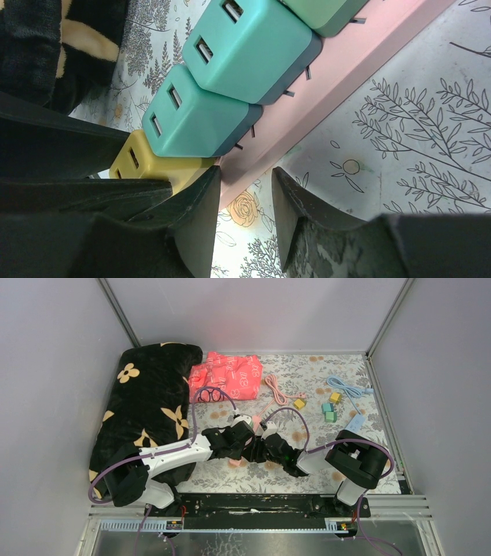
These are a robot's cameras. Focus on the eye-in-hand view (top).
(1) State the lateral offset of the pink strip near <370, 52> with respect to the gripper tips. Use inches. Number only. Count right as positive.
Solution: 2.0
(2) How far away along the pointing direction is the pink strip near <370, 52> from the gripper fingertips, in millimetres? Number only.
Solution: 11
